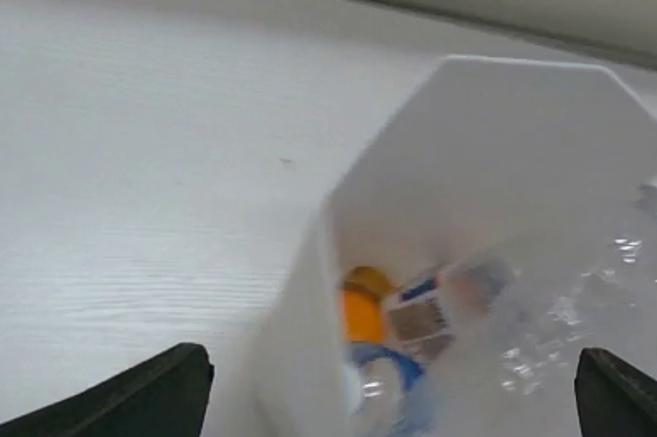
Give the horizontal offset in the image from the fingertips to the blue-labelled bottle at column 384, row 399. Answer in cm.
Left 1.1 centimeters
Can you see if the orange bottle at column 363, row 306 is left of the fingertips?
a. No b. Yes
b.
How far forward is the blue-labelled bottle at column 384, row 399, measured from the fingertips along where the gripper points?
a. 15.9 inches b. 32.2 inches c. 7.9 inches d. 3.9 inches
d.
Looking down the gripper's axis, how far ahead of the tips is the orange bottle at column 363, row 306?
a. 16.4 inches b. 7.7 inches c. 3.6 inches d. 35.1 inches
b.
